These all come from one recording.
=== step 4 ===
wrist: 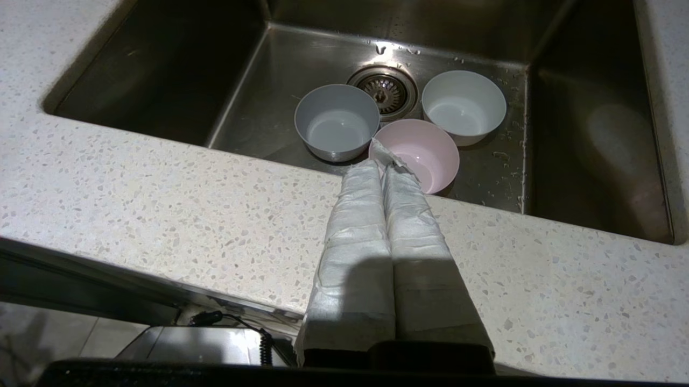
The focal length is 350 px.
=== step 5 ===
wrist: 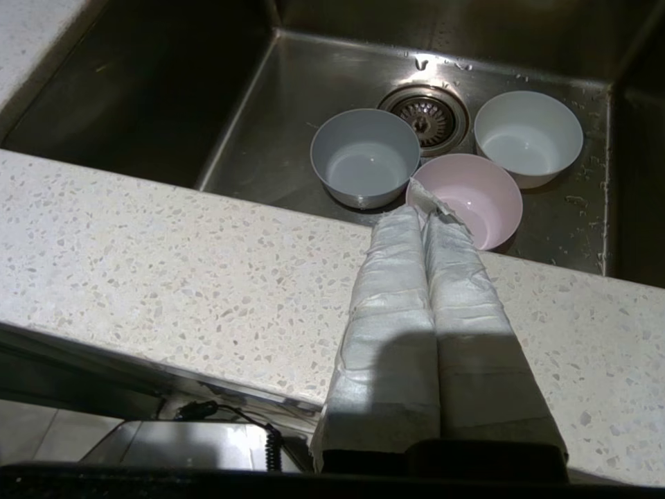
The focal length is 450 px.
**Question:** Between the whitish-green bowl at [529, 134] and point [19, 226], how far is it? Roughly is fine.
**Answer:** 495 mm

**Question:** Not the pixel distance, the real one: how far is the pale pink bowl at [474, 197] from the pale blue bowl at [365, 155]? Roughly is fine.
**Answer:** 138 mm

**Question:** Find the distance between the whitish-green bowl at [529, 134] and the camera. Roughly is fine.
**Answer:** 515 mm

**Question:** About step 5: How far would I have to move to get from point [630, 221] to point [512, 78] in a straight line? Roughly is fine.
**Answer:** 247 mm

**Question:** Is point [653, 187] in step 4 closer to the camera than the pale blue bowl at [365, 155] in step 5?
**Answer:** Yes

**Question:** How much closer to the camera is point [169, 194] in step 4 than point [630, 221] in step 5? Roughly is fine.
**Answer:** 197 mm

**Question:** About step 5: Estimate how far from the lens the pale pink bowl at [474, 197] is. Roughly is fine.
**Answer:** 476 mm

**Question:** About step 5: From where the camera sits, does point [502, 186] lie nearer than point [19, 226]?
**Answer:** No

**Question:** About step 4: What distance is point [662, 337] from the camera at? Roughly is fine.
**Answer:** 189 mm

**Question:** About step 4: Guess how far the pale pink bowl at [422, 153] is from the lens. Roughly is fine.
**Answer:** 489 mm

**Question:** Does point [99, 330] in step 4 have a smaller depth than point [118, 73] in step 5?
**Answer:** No

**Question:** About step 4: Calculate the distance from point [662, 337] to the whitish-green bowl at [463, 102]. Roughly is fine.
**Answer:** 411 mm

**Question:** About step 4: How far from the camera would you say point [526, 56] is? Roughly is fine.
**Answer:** 549 mm

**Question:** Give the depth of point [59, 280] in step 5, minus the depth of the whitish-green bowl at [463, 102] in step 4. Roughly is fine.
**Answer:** -287 mm

